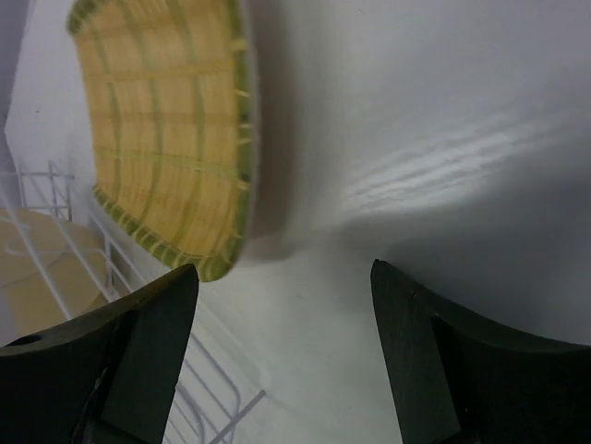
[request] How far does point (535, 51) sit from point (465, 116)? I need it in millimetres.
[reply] about 23mm
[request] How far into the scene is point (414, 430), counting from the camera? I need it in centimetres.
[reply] about 10.0cm
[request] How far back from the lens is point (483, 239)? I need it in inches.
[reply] about 4.6in
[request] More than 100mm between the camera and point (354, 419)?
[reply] yes
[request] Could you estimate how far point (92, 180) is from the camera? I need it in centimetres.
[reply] about 39.4cm
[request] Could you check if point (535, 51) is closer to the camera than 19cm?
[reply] yes
